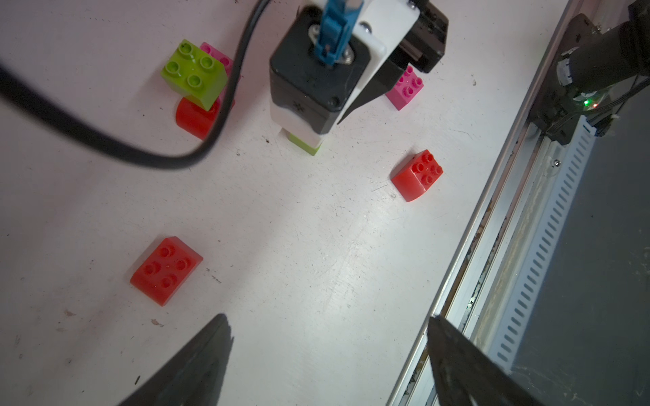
> Rotating the image by a full turn, which half holds the lime green brick seen at (193, 72), right or left?
left
> A robot computes the horizontal offset from the pink brick seen at (400, 95) to the lime green brick seen at (193, 72) in image pixels, with x increasing rightward. Is that offset positive or negative?
negative
